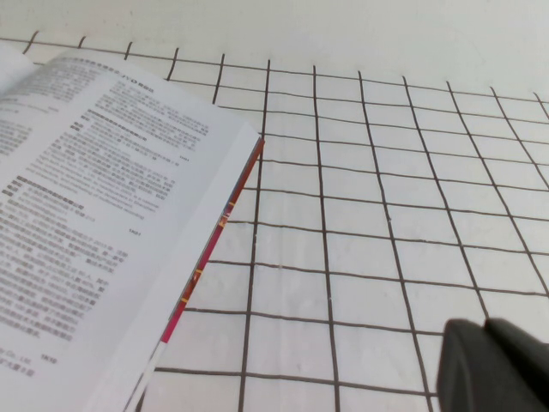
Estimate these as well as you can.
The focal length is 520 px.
Depth-wise, of point (393,99) and point (256,226), the nearer is point (256,226).
Between point (373,200) and point (453,99), the one that lies farther from the camera is point (453,99).
From where the picture was taken, point (244,227) is about 14 inches away.
In this image, point (399,136) is behind point (488,317) by roughly 6 inches.
Measured point to point, point (244,227) and point (488,317) are 6 inches apart.
Point (399,136) and point (453,99) sit about 4 inches from each other.
A straight line from point (373,200) to point (256,226) would be 4 inches long.
